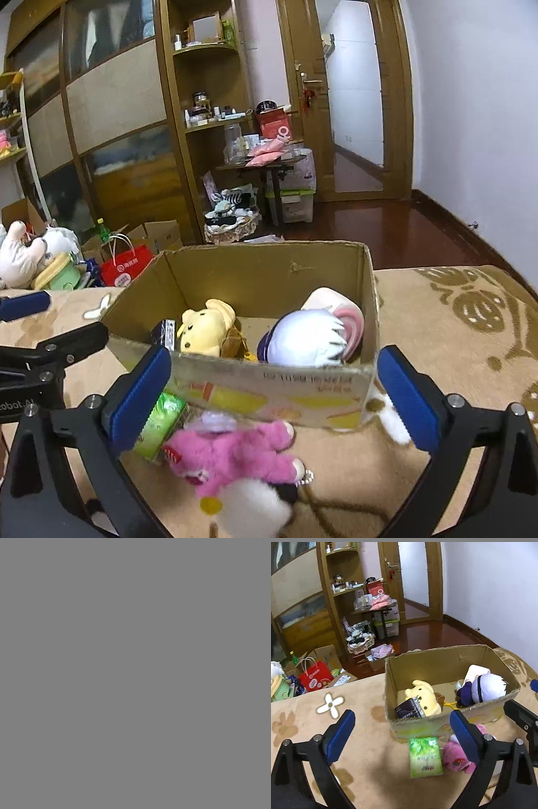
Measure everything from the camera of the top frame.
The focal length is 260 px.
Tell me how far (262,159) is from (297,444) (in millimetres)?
999

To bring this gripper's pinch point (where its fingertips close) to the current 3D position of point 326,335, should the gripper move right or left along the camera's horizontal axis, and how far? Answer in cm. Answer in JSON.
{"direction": "right", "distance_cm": 3.6}

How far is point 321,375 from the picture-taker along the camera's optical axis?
140mm

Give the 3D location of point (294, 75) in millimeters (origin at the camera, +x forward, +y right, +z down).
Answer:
(1353, 168, -1301)

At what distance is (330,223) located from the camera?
5.268ft

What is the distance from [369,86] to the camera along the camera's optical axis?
4.530ft

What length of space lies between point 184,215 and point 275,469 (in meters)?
1.382

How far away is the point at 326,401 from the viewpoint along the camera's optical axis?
0.162 metres

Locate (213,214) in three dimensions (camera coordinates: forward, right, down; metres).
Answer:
(1.288, -0.289, -0.281)

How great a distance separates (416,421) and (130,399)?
9.7 centimetres

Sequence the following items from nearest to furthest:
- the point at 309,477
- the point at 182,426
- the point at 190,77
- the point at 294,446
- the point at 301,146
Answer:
the point at 309,477, the point at 294,446, the point at 182,426, the point at 190,77, the point at 301,146

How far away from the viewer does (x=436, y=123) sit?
1.249 meters

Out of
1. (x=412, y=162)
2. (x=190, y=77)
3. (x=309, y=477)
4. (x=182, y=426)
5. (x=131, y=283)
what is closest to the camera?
(x=309, y=477)

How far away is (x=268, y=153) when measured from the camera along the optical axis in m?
0.995

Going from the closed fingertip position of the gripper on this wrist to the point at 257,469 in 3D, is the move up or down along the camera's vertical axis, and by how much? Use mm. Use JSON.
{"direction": "down", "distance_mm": 108}

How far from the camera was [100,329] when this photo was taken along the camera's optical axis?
0.132m

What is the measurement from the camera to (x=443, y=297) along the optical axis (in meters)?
0.297

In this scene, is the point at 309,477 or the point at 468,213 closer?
the point at 309,477

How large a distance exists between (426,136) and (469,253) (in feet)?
3.086

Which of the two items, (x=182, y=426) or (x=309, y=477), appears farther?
(x=182, y=426)

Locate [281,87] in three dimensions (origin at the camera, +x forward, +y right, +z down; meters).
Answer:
(1.407, 0.075, -1.226)

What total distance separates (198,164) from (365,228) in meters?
1.049

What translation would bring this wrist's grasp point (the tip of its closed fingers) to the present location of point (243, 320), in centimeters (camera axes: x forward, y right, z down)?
(20.3, -3.7, 2.9)

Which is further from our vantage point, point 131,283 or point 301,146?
point 301,146

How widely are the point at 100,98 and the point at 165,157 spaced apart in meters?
0.559

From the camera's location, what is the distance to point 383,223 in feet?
5.087

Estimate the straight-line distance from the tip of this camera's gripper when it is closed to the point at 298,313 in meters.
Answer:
0.072
